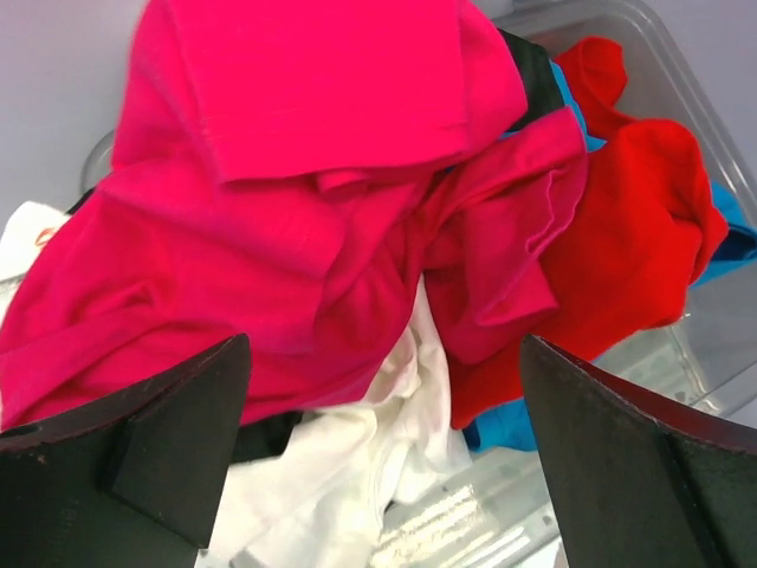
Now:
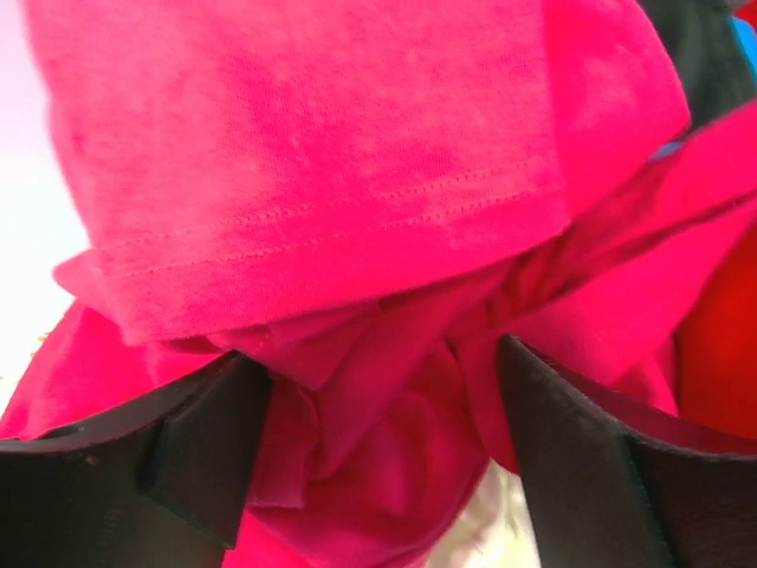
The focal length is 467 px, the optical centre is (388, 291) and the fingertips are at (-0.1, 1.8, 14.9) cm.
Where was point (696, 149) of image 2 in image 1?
[533, 131]
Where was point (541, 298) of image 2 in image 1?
[439, 223]
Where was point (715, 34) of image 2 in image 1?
[540, 68]
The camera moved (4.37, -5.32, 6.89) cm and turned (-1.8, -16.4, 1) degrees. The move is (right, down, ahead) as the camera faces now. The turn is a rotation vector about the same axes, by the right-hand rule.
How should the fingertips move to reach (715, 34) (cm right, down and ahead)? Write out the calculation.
In image 1: (540, 68)
Lens distortion: small, but the parallax is too slight for a reliable depth
Depth by eye: about 19.9 cm
Right of the camera: about 14.1 cm
Down from the camera: about -11.1 cm
From the fingertips = (right, down, depth) - fingertips = (14.1, -11.1, 19.9) - (-0.1, 1.8, 14.9) = (14.2, -12.9, 5.0) cm
If I closed now, would that point be between the fingertips? no
